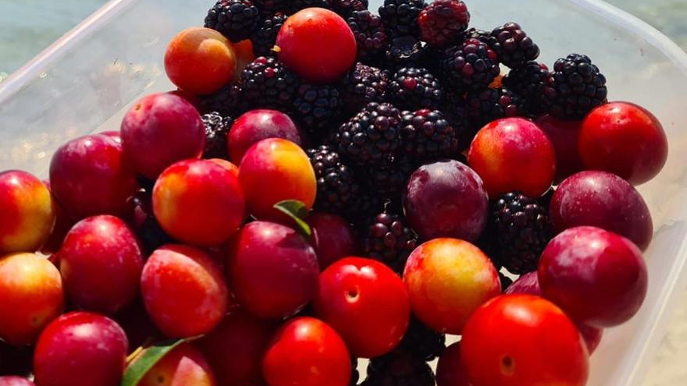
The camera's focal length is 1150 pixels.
Need depth of the blackberry at (x=519, y=231) from the camera.
331 mm

Calculate the distance from the yellow and red plum at (x=20, y=297) to the blackberry at (x=519, y=231).
142 mm

Please tell me the depth of the yellow and red plum at (x=20, y=297) as seen from the camera.
297 mm

what's the real distance the surface at (x=686, y=63) to the surface at (x=140, y=184)
193 mm

How far does the camera sit from the surface at (x=359, y=185)?
341 mm

Work out how far the surface at (x=686, y=63) is from the camera's viewpoint.
393 mm

Range to the surface at (x=140, y=184)?
340 mm

Find the depth of the surface at (x=638, y=224).
328 mm

